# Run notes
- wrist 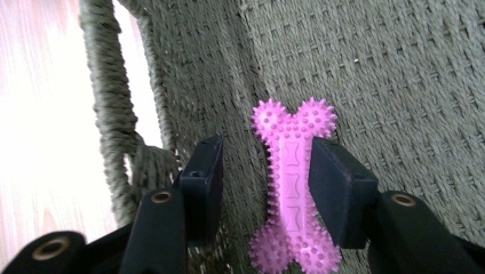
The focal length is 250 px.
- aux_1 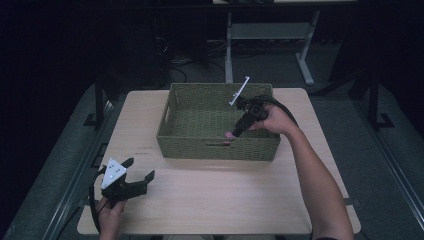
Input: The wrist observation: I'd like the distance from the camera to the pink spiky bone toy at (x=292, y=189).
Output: around 152 mm
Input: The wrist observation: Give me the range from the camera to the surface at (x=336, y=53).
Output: around 187 mm
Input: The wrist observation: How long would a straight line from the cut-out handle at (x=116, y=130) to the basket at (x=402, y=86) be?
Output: around 184 mm
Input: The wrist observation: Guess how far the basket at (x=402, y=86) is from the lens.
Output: around 175 mm
